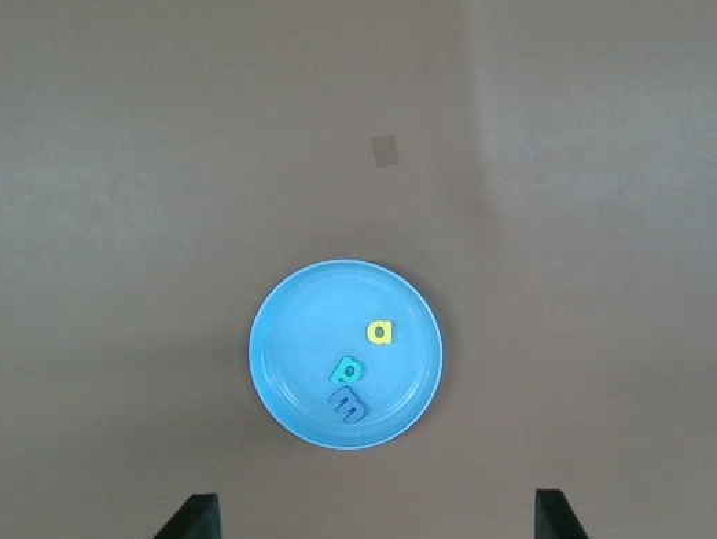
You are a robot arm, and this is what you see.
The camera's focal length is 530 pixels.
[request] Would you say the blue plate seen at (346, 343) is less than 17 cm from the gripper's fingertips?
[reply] no
